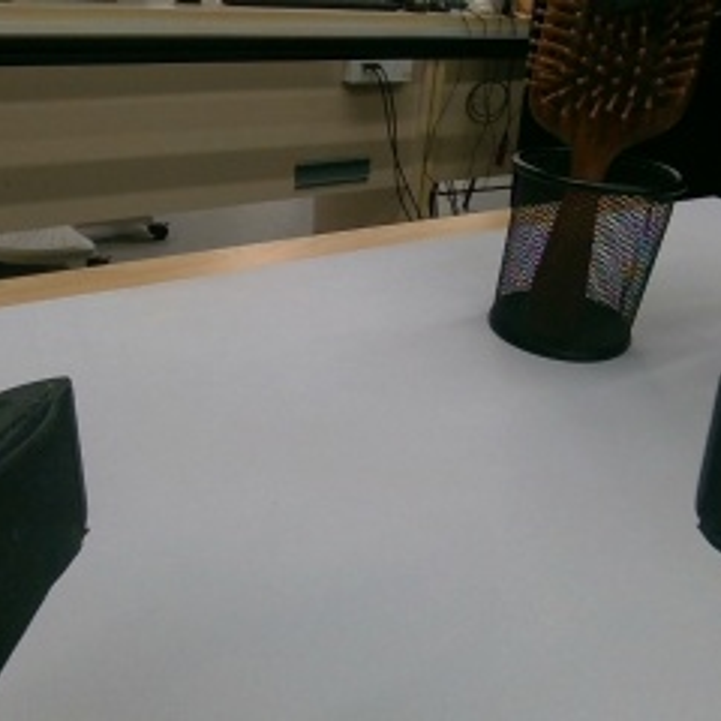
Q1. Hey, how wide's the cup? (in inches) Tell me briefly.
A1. Around 3.1in, I'd say.

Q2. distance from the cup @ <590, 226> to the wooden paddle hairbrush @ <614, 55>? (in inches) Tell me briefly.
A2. Roughly 3.4in.

